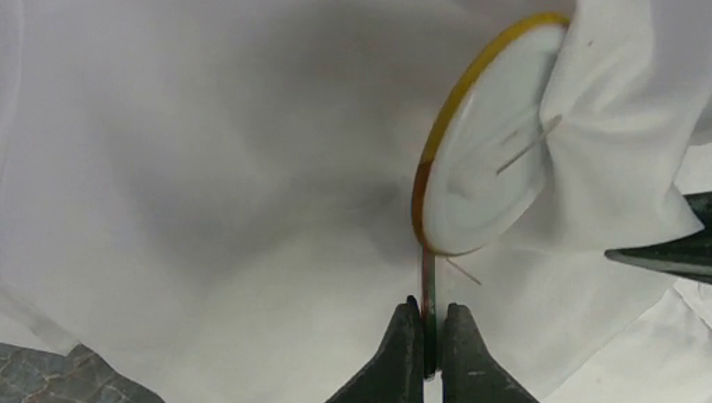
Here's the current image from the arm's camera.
### Compute the norm of the vector from the spot at (393,337) to the spot at (589,143). Measure in millimetres.
Around 54 mm, point to point.

### Of the spot at (287,365) and the spot at (589,143), which has the smaller depth?
It's the spot at (589,143).

### Is the spot at (34,349) or is the spot at (438,172) the farther one from the camera?
It's the spot at (34,349).

### If I drew a straight line from the spot at (438,172) to the spot at (287,365), how long would it be? Measure in millimetres.
It comes to 130 mm.

### I'd like the distance from the camera to the spot at (181,339). Measure in millimetres.
The spot at (181,339) sits about 207 mm away.

